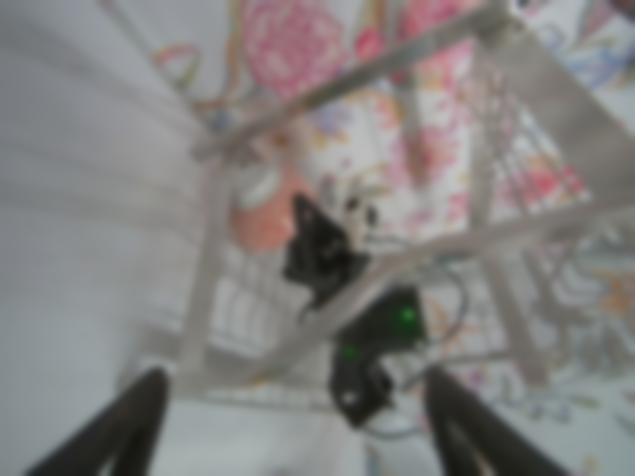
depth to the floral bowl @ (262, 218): 0.29 metres
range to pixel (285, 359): 0.16 metres
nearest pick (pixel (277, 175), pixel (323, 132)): pixel (277, 175)
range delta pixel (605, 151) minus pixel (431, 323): -0.70 metres
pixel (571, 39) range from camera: 0.37 metres
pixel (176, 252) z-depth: 0.29 metres
